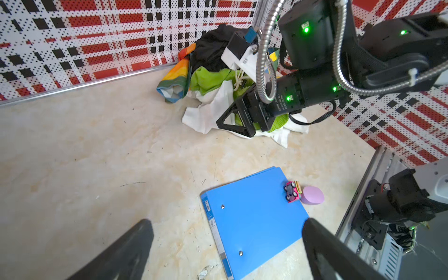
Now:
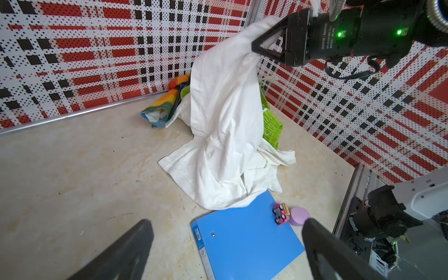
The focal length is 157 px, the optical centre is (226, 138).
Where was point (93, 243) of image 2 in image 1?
[108, 206]
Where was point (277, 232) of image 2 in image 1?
[287, 209]
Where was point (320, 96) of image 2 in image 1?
hidden
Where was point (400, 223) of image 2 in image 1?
[427, 210]
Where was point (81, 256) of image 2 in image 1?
[98, 217]
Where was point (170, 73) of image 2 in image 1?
[180, 43]
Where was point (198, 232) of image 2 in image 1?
[208, 203]
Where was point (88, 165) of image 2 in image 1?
[101, 134]
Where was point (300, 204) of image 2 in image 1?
[314, 184]
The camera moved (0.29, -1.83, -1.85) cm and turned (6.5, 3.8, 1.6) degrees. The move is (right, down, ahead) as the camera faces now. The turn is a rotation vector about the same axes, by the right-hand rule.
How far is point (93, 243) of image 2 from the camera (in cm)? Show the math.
Same point in image 1: (108, 206)
Lens distortion: small, but non-square pixels can throw off triangulation
Depth by eye ≈ 29.4 cm
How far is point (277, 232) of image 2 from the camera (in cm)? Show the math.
Same point in image 1: (287, 209)
Lens distortion: small, but non-square pixels can throw off triangulation
Depth by eye ≈ 38.7 cm
